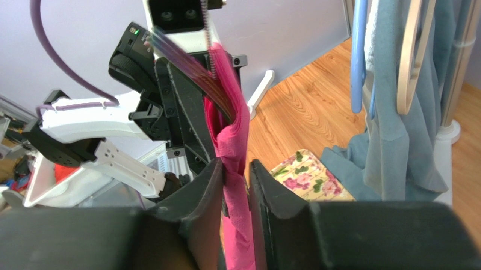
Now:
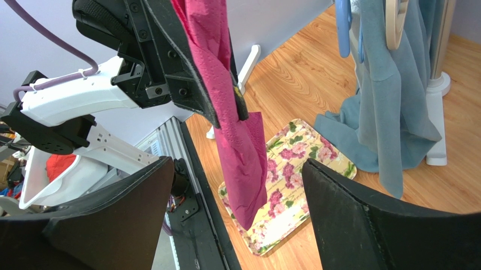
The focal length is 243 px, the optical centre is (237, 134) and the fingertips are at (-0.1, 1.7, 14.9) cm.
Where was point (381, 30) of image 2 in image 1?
[392, 97]
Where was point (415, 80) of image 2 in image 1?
[424, 137]
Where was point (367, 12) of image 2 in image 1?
[380, 79]
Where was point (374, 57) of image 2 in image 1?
[384, 120]
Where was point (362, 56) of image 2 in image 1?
[373, 113]
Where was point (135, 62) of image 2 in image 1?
[153, 104]
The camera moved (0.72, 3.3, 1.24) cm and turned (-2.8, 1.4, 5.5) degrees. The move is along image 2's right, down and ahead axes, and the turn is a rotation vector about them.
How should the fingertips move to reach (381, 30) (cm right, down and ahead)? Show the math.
Match in image 1: (392, 97)
Lens distortion: small
Without the rotation = (392, 97) rotated by (2.8, -1.4, -5.5) degrees = (381, 71)
Shift in y = 71 - 30 = 41 px
Pixels from centre = 71 - 134 = -63 px
Depth = (focal length * move down - pixels from centre * move ahead) / shift = (243 * 3.3 - (-63) * 1.24) / 41 = (801.9 - (-78.12)) / 41 = 880.02 / 41 = 21.5 cm
Right of the camera ≈ 12.9 cm
Down from the camera ≈ -9.3 cm
Offset = (right, down, depth) - fingertips = (12.9, -9.3, 21.5) - (-0.1, 1.7, 14.9) = (13.0, -11.0, 6.6) cm
Is that point where the fingertips would close? no
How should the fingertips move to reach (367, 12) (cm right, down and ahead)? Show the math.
Match in image 1: (380, 79)
Lens distortion: small
Without the rotation = (380, 79) rotated by (2.8, -1.4, -5.5) degrees = (368, 54)
Shift in y = 54 - 12 = 42 px
Pixels from centre = 54 - 134 = -80 px
Depth = (focal length * move down - pixels from centre * move ahead) / shift = (243 * 3.3 - (-80) * 1.24) / 42 = (801.9 - (-99.2)) / 42 = 901.1 / 42 = 21.5 cm
Right of the camera ≈ 11.7 cm
Down from the camera ≈ -11.0 cm
Offset = (right, down, depth) - fingertips = (11.7, -11.0, 21.5) - (-0.1, 1.7, 14.9) = (11.8, -12.7, 6.6) cm
Is that point where the fingertips would close? no
